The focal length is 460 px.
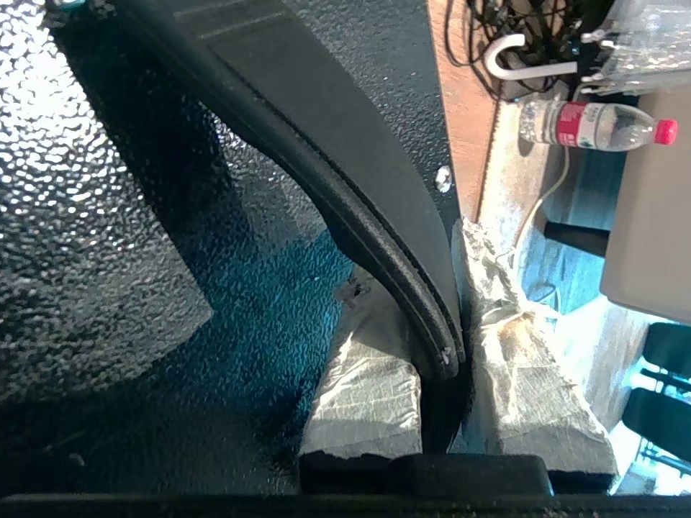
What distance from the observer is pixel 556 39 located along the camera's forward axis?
23.14 inches

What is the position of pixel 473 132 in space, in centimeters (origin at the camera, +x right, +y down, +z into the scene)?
(17.4, -17.4, 61.5)

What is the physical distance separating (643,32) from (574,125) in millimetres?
138

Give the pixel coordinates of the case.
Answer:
[57, 216]

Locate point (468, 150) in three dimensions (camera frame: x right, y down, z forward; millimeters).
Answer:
(168, -150, 620)

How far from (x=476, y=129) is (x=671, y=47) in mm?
240

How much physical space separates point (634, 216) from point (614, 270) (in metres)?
0.09

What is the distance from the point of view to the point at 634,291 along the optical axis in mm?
666

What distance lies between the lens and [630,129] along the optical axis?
56.6cm

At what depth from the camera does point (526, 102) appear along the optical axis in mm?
642

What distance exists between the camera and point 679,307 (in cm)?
62.5

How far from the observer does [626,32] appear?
49.7 centimetres

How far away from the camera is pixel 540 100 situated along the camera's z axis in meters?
0.64

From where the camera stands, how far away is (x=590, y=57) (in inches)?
20.78
